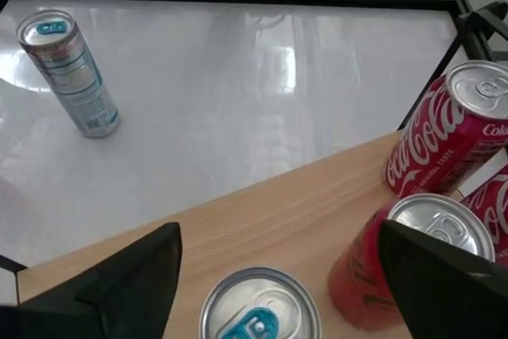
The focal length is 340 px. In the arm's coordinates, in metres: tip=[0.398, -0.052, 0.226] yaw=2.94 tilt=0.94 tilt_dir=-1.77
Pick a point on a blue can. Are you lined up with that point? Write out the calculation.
Blue can: pixel (258, 328)
Where the gripper would land if lowered straight down: (270, 286)
Offset right in the picture ~ -0.006 m
Offset up in the picture ~ -0.017 m
Picture right, in the arm's axes = (cos(yaw), sin(yaw)) = (cos(2.94), sin(2.94)) = (-0.980, 0.200)
Picture up, in the arm's axes = (-sin(yaw), cos(yaw)) = (-0.200, -0.980)
Move = offset right * picture right + offset up * picture up = -0.006 * (-0.980, 0.200) + (-0.017) * (-0.200, -0.980) = (0.009, 0.015) m
New position = tip + move = (0.398, -0.052) + (0.009, 0.015) = (0.407, -0.037) m
Length of the move = sqrt(0.009**2 + 0.015**2) = 0.017 m
Lined up (within 0.02 m)? 0.017 < 0.02, so yes
